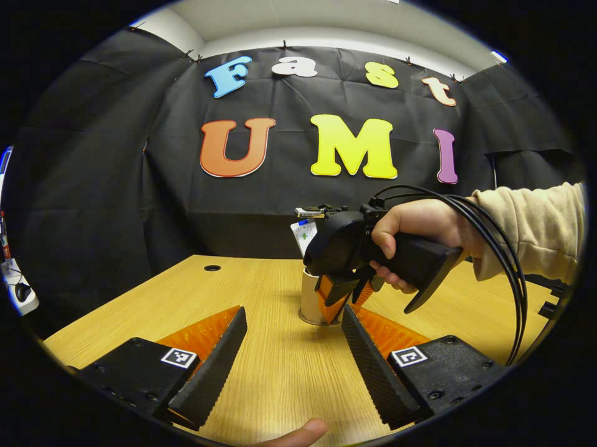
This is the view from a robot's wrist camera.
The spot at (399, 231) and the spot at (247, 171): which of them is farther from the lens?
spot at (247, 171)
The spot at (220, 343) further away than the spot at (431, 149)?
no
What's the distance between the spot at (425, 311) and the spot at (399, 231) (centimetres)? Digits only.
26.3
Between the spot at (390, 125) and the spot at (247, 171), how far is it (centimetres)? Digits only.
63.7
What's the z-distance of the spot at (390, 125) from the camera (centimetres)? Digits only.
69.6
